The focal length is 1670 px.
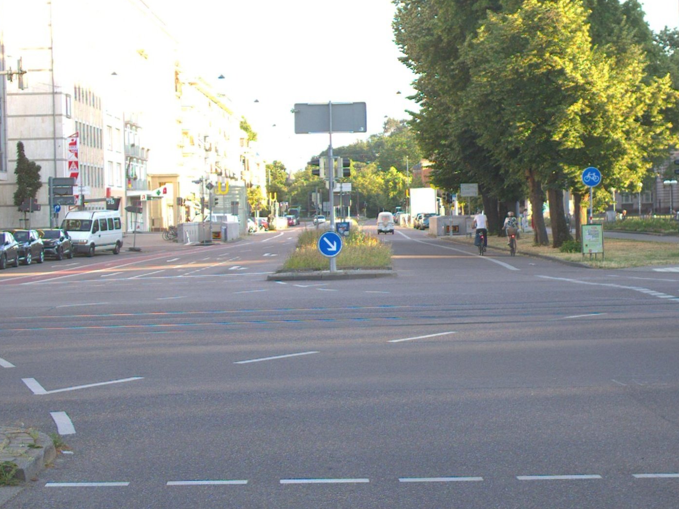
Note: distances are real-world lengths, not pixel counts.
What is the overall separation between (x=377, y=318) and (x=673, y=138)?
123 ft

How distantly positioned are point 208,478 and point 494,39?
5481 cm

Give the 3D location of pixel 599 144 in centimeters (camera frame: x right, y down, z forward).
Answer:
(920, -387, 5902)

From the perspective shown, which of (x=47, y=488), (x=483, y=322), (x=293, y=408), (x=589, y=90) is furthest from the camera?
(x=589, y=90)

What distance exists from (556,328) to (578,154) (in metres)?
38.1

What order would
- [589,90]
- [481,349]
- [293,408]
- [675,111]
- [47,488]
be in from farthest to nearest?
[675,111] → [589,90] → [481,349] → [293,408] → [47,488]

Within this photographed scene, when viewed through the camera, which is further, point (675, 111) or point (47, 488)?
point (675, 111)

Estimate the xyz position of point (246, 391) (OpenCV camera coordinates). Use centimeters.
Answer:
(-84, 122, 1503)

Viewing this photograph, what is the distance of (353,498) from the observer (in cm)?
948

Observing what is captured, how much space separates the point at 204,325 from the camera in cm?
2390

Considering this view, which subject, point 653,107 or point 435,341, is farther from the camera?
point 653,107

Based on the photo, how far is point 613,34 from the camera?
221 ft

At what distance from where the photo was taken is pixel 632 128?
57.8 metres

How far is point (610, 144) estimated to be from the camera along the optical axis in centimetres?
5888

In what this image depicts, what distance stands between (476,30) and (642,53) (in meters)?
13.2

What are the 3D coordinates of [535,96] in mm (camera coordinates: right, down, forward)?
(7072, -5638, 60144)

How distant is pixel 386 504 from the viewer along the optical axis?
928 cm

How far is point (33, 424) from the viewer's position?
513 inches

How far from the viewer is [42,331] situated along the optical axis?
2328 cm

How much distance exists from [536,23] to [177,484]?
51.0 meters

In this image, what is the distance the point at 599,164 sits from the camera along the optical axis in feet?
197

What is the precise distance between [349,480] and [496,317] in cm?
1334

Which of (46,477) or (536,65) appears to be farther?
(536,65)
